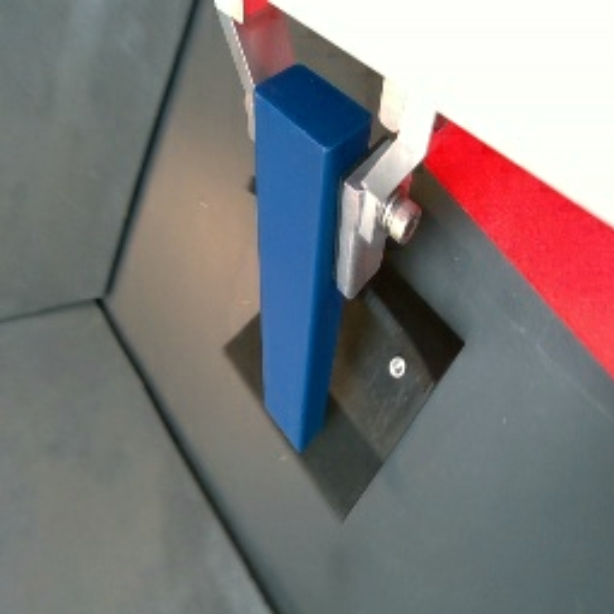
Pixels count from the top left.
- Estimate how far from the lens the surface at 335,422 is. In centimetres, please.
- About 25.3 cm.
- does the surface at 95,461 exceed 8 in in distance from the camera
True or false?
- True.
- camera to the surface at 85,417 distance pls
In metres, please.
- About 0.361 m.
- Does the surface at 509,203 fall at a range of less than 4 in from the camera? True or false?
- False.
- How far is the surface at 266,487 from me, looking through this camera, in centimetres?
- About 30.8 cm.
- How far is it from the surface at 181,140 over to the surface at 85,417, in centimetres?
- About 22.1 cm.
